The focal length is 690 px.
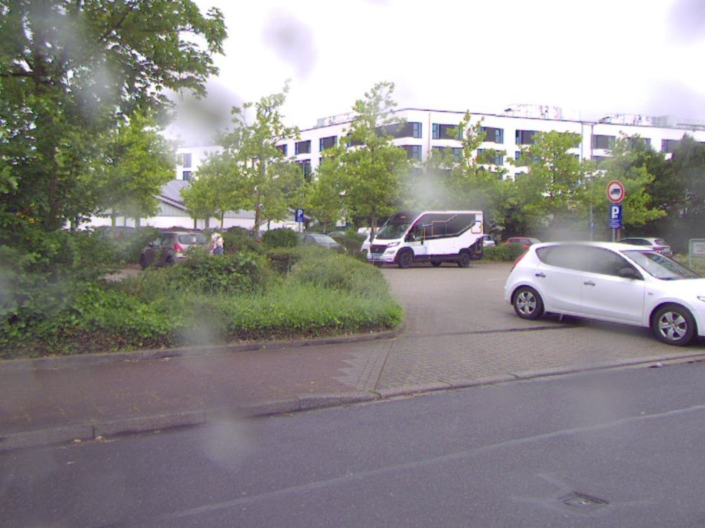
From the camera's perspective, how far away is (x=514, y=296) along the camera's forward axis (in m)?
13.6

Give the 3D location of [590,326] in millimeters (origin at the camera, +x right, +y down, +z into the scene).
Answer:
(3884, 979, 12145)

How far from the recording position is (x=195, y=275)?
1015 centimetres

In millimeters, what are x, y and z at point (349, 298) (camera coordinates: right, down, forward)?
(-73, 506, 10596)

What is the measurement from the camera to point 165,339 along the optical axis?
27.5ft

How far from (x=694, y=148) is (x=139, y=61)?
197ft

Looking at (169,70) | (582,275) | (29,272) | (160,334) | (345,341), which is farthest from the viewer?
(582,275)

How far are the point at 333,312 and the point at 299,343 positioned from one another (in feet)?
2.82

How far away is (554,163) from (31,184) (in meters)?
43.0

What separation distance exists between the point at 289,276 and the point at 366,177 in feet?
72.8

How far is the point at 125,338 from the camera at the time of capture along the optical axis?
804 cm

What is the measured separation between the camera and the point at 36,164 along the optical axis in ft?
27.2

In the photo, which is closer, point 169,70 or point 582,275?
point 169,70

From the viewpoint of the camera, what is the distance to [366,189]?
35.7 meters

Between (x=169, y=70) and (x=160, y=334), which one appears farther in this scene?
(x=169, y=70)

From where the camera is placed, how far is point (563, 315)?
1333cm

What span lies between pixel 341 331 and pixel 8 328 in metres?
4.46

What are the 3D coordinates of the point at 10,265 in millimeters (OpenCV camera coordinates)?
(-4007, 30, 7645)

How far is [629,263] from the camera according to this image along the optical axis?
39.7 ft

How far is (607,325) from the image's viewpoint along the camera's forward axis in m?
12.2

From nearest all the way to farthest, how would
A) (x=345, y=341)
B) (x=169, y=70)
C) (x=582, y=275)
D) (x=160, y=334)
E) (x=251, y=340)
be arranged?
(x=160, y=334)
(x=251, y=340)
(x=345, y=341)
(x=169, y=70)
(x=582, y=275)

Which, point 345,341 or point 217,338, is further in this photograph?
point 345,341

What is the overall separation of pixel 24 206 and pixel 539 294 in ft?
29.8
